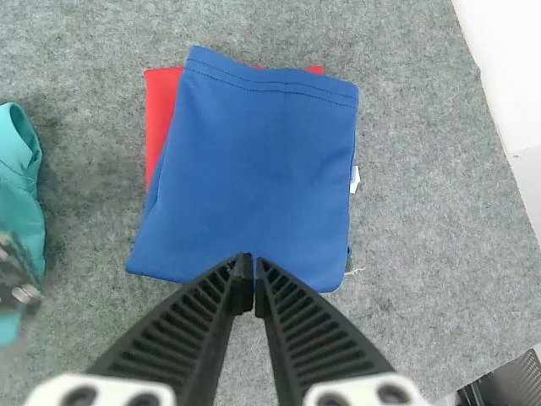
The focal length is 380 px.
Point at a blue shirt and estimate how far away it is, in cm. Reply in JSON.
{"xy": [254, 161], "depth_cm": 27.3}
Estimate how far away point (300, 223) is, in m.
0.268
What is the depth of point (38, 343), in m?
0.277
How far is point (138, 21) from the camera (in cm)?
32.5
